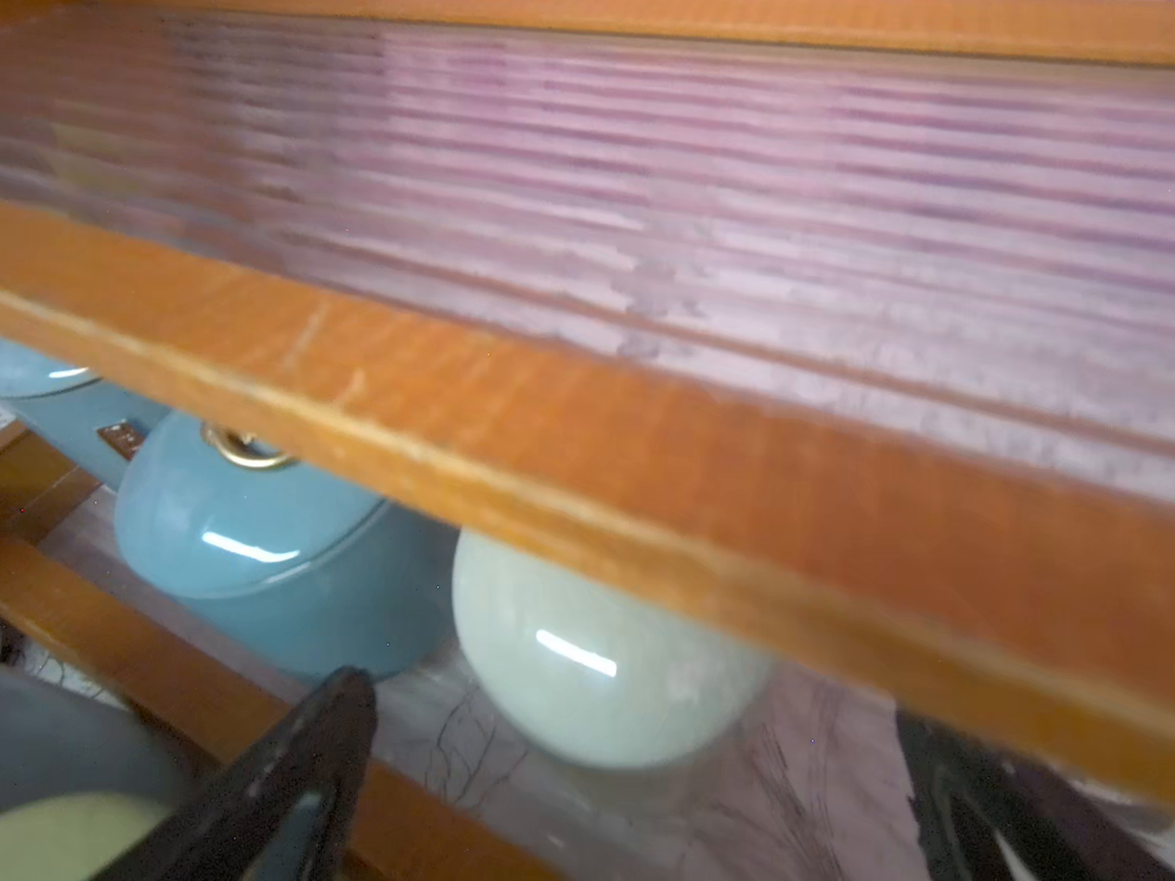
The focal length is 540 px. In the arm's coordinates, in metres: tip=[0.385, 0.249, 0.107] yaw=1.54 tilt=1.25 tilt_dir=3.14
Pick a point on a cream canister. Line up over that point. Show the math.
Cream canister: pixel (604, 659)
Spot straight below the gripper: (632, 698)
Offset right in the picture ~ -0.005 m
Offset up in the picture ~ 0.006 m
Picture right, in the arm's axes = (cos(yaw), sin(yaw)) = (cos(1.54), sin(1.54)) = (0.031, 1.000)
Picture up, in the arm's axes = (-sin(yaw), cos(yaw)) = (-1.000, 0.031)
Move = offset right * picture right + offset up * picture up = -0.005 * (0.031, 1.000) + 0.006 * (-1.000, 0.031) = (-0.006, -0.005) m
New position = tip + move = (0.385, 0.249) + (-0.006, -0.005) = (0.379, 0.244) m
Distance to move = sqrt((-0.006)**2 + (-0.005)**2) = 0.008 m
Lined up already (within 0.02 m)? 0.008 < 0.02, so yes
